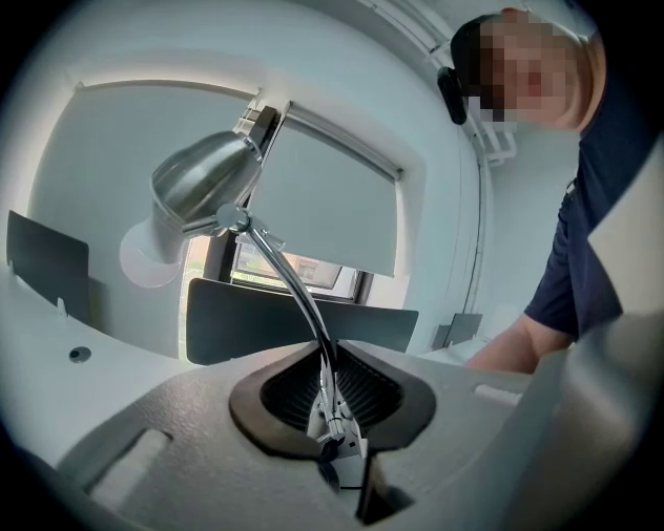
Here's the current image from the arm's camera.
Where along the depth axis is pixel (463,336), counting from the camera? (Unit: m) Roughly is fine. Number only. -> 0.93
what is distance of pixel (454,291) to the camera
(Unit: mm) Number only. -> 990
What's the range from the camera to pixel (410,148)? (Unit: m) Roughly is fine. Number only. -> 0.66
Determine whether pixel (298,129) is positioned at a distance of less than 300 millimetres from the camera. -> No.
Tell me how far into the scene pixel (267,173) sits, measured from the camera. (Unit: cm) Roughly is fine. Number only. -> 56
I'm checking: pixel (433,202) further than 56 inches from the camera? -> No.
